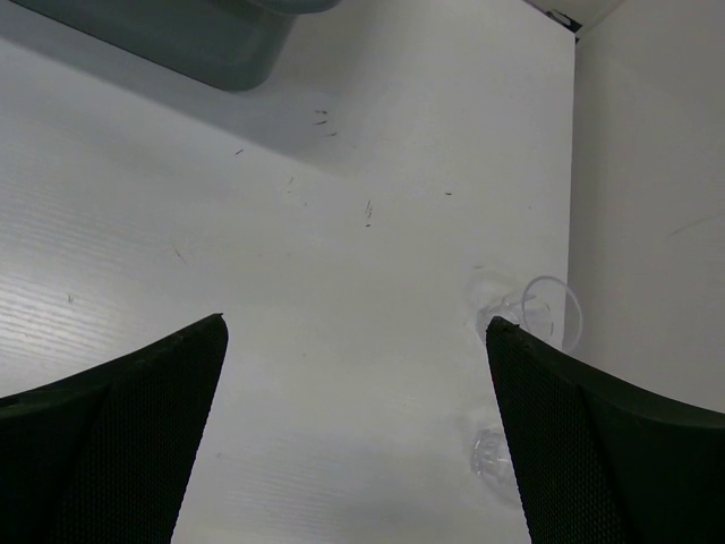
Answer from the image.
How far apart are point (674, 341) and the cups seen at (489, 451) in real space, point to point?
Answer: Approx. 180 mm
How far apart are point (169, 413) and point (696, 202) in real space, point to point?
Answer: Approx. 445 mm
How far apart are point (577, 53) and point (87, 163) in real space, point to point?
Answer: Approx. 602 mm
